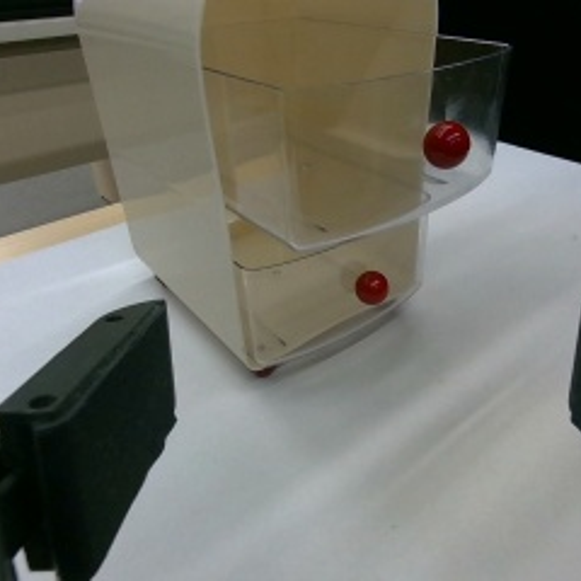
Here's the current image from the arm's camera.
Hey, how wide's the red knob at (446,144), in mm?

It measures about 17 mm.

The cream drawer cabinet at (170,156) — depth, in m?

It's roughly 0.245 m from the lens.

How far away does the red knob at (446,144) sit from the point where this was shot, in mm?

That's 192 mm.

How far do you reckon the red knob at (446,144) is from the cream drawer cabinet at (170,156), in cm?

roughly 12.9 cm

